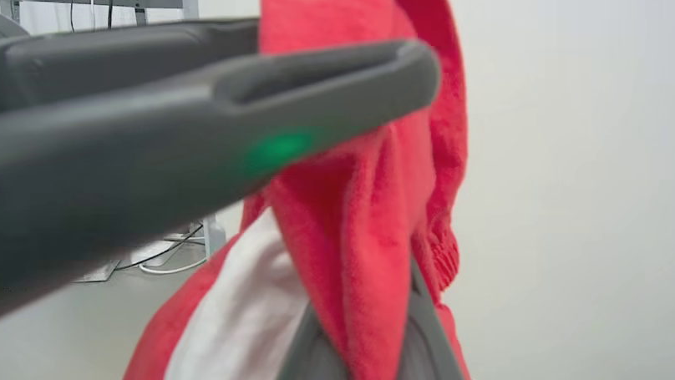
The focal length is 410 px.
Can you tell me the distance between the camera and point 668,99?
43.9 cm

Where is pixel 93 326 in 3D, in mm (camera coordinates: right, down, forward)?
(-556, 311, 956)

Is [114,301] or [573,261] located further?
[114,301]

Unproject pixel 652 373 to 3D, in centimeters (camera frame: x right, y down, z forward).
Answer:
(44.9, 26.3, 52.4)

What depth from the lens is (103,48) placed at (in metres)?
0.078

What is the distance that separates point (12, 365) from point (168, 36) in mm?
1060

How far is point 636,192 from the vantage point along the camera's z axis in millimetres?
480

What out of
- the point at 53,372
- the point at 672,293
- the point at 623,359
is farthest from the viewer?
the point at 53,372

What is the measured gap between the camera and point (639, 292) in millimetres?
506

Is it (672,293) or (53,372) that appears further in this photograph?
(53,372)

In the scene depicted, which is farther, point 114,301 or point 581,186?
point 114,301

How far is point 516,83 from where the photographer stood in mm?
521

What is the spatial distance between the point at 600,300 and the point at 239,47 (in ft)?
2.054

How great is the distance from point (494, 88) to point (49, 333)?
104.5 centimetres

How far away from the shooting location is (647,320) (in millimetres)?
510

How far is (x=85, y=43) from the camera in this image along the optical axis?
0.079 metres

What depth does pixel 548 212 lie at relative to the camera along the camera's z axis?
1.777 ft

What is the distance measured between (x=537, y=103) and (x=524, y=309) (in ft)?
1.013

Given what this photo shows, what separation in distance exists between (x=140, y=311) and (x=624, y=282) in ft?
3.286

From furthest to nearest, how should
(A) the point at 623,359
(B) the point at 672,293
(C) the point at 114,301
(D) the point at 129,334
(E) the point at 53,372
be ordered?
(C) the point at 114,301
(D) the point at 129,334
(E) the point at 53,372
(A) the point at 623,359
(B) the point at 672,293

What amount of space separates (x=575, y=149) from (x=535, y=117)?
0.066 meters

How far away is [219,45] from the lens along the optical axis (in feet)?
0.264

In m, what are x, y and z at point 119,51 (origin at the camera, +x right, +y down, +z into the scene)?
(-0.039, -0.025, 0.078)
